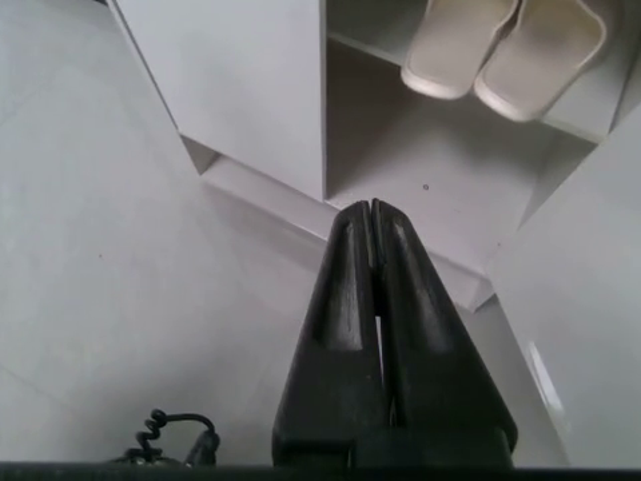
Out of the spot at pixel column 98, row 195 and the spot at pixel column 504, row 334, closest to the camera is the spot at pixel column 504, row 334.
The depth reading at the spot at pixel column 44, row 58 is 108.1 cm.
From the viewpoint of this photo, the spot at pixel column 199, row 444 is 68.4 cm away.
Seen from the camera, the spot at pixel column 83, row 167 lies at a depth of 91.9 cm.
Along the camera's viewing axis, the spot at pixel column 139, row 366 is 74.4 cm out.
